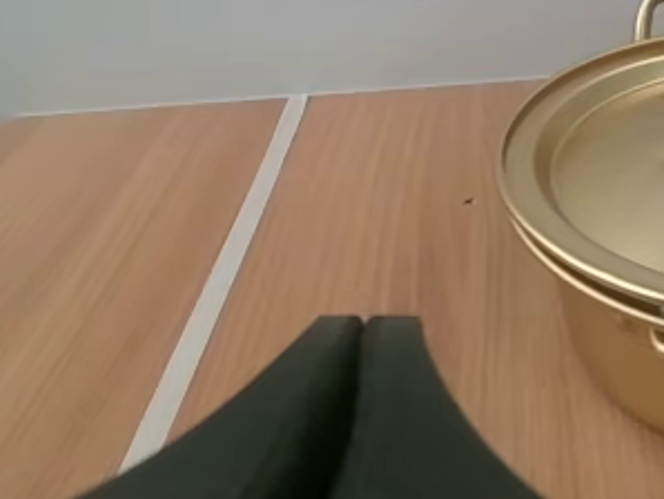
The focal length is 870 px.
Input: Distance from camera to the point at [460, 65]: does it exceed 700 millimetres? Yes or no?
Output: no
Input: Of the point at [174, 337] and the point at [469, 54], is the latter farther from the camera? Yes or no?
Output: yes
Input: Checking: how far is the point at [420, 52] from my camera right now, in millimeters?
Output: 482
